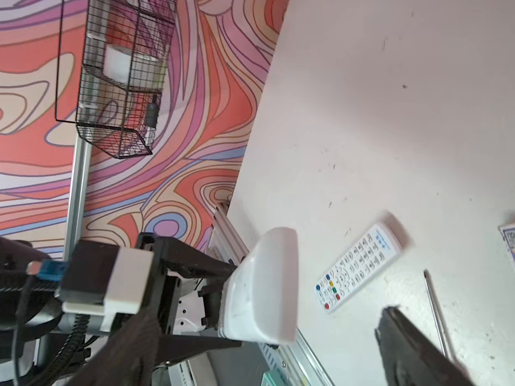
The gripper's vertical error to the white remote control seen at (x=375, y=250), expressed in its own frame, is 7.4 inches down.
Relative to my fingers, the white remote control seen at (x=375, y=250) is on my right.
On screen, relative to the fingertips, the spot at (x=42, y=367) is lower.
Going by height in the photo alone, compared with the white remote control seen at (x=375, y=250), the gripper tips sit lower.
